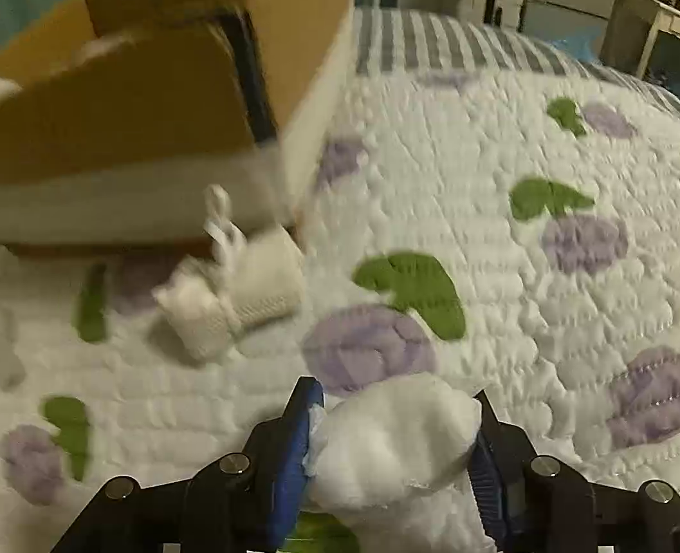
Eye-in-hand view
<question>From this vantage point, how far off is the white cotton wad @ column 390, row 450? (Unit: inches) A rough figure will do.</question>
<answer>approx. 4 inches</answer>
